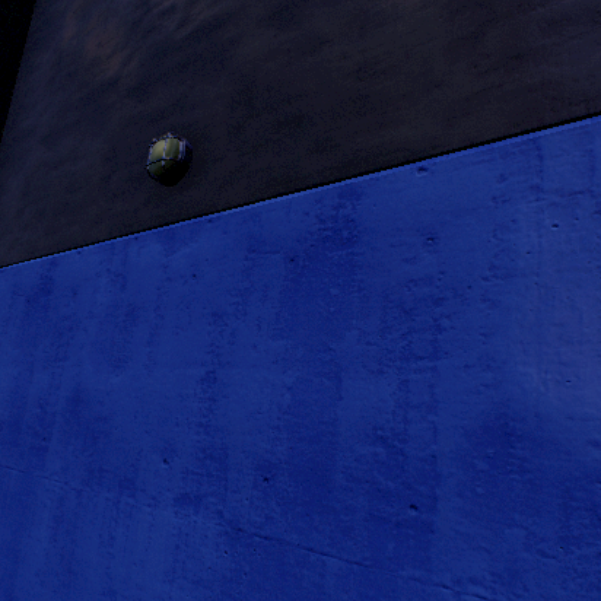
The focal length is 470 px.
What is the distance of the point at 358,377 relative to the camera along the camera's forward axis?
2.79 metres

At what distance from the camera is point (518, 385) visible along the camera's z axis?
2218 millimetres

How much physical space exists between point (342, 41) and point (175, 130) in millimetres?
1911

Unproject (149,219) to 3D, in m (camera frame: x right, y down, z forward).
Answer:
(-1.43, -0.75, 4.69)

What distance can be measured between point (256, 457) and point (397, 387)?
1131 millimetres

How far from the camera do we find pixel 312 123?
3.67 meters

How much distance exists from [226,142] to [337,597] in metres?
3.61

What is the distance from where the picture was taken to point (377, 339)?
110 inches

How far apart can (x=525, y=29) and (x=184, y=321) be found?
3.09m

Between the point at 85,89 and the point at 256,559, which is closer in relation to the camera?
the point at 256,559

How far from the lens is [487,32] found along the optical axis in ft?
9.63

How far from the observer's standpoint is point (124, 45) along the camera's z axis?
19.8 feet

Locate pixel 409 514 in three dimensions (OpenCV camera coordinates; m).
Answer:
(0.58, 1.14, 2.36)

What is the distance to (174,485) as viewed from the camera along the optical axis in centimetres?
349

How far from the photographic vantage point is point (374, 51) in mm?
3484

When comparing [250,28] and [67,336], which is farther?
[67,336]

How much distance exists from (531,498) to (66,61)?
7.80 meters

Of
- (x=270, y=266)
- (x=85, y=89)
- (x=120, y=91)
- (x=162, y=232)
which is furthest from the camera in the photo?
(x=85, y=89)

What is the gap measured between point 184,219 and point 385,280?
2.22 m

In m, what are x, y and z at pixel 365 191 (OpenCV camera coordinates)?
(0.44, -0.71, 3.17)

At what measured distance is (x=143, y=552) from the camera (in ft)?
11.5

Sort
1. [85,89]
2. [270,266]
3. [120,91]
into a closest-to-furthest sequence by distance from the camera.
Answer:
1. [270,266]
2. [120,91]
3. [85,89]

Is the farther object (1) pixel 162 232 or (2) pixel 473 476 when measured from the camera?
(1) pixel 162 232
